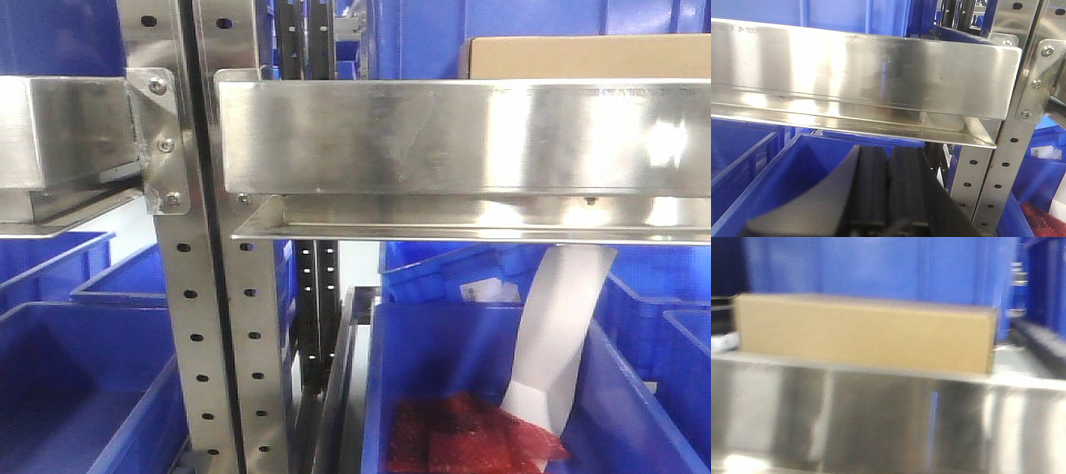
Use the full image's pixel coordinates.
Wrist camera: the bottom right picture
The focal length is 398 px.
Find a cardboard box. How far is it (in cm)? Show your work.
Position in the image: (866, 332)
Opposite edges: (734, 323), (994, 341)
Size in the image = √((994 − 734)² + (341 − 323)²) = 261 px
Real size ≈ 22.6 cm
Distance from the camera = focal length × real size / size in the image = 398 × 22.6 / 261 = 34.5 cm
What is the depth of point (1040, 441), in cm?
25.1
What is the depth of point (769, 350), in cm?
35.1
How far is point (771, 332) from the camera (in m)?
0.35
